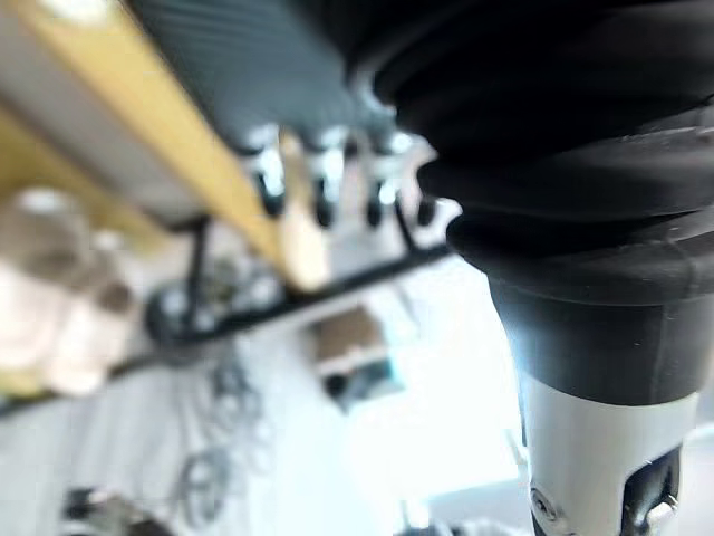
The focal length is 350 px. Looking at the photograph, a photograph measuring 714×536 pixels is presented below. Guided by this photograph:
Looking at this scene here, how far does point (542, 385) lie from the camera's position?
94 millimetres

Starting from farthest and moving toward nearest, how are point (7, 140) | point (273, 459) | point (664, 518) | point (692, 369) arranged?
point (273, 459) > point (7, 140) > point (664, 518) > point (692, 369)

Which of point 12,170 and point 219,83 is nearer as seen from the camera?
point 219,83

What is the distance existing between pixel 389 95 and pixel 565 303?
0.06 m

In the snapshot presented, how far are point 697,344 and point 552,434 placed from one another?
0.04m

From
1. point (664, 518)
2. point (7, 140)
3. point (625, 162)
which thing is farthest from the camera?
point (7, 140)

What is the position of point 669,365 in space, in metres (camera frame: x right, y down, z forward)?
(0.067, 0.017, 0.077)

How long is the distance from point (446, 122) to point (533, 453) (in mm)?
98

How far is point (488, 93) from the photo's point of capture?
6.2 centimetres

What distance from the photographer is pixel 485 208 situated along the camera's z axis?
0.07m

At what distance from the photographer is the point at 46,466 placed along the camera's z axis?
0.64 meters

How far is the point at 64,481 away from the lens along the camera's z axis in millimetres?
664

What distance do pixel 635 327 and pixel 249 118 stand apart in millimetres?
111

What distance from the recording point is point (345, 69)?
94 millimetres

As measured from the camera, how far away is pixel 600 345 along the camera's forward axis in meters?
0.08

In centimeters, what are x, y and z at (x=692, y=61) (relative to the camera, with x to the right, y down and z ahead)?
(4.6, -3.2, 4.9)

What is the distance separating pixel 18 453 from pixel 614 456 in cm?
88.8

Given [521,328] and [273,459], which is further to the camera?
[273,459]

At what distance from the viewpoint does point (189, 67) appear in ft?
0.28

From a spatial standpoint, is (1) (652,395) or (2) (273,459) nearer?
(1) (652,395)

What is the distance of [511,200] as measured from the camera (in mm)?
66

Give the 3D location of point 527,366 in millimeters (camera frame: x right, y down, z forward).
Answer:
(43, 21, 94)

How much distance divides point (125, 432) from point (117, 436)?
0.057 feet
